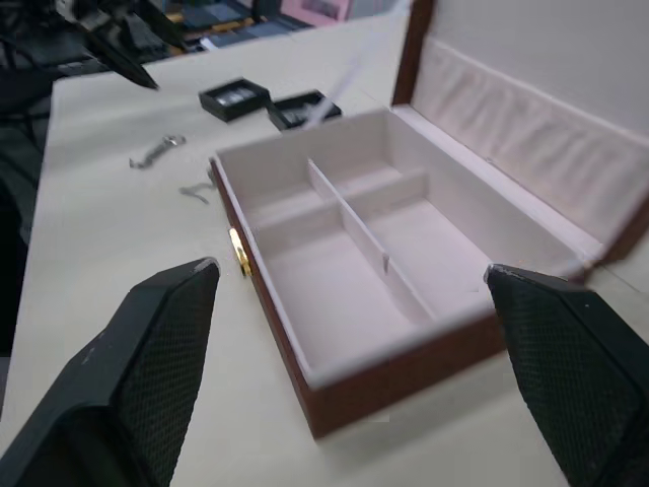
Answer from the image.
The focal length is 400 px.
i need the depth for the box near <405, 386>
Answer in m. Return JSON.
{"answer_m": 0.208}
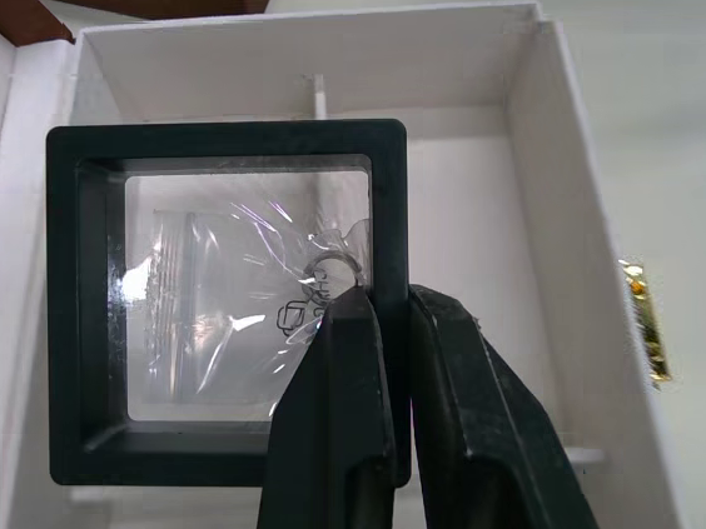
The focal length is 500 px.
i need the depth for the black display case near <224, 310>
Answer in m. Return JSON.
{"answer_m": 0.105}
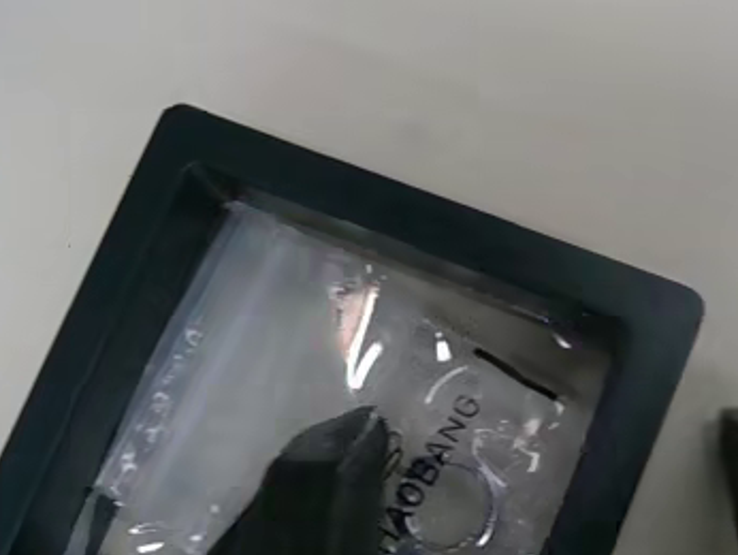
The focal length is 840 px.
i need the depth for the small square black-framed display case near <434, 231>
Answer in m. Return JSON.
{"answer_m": 0.099}
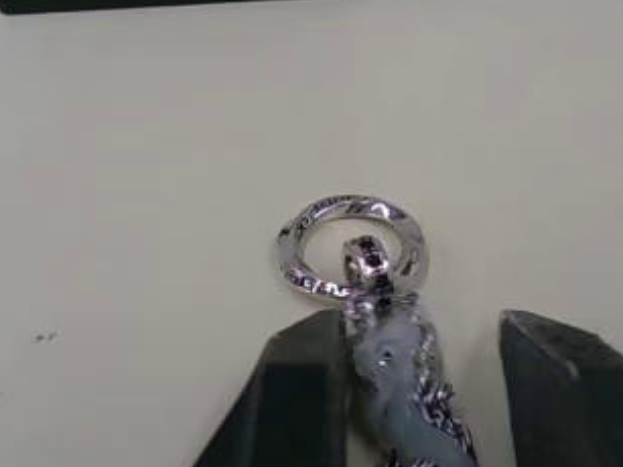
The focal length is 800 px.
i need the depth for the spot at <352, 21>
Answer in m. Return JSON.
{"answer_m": 0.150}
